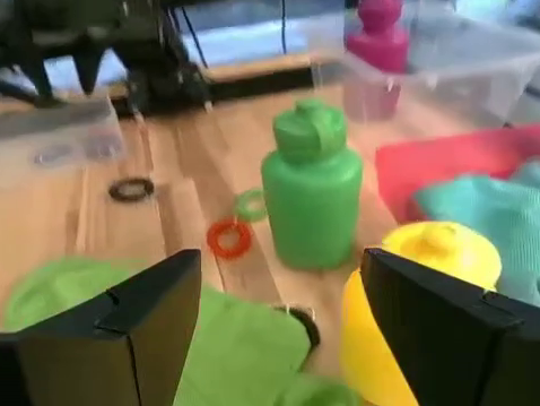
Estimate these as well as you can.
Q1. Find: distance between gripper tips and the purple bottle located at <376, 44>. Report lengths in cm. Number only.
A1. 41.3

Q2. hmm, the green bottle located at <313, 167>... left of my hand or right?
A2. right

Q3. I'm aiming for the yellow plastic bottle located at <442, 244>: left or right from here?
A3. right

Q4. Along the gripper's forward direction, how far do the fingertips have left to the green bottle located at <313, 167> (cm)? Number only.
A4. 16.2

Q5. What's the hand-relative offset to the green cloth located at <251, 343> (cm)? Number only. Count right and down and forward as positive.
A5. (+0.0, +15.3, +14.3)

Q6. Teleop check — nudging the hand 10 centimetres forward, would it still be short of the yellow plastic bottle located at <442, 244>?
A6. No

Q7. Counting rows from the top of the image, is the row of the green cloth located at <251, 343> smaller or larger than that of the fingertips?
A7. Larger

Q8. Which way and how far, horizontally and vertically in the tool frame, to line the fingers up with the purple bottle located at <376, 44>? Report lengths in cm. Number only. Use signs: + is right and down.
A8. (+15.2, -8.0)

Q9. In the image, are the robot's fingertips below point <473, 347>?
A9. No

